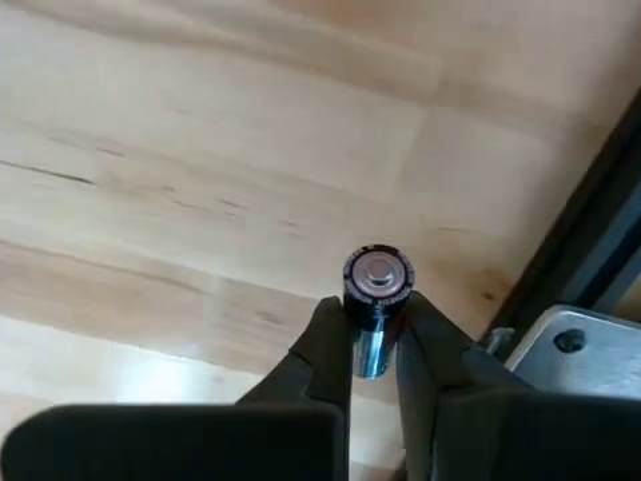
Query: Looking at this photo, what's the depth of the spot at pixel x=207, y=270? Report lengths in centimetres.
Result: 15.4 cm
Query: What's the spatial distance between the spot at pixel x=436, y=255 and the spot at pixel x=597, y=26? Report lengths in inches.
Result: 3.1 in
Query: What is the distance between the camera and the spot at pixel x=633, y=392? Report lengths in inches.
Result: 5.7 in
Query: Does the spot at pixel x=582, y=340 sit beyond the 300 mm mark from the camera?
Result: No
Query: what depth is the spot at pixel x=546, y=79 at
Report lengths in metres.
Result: 0.124 m
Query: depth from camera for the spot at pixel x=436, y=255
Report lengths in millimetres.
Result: 151 mm
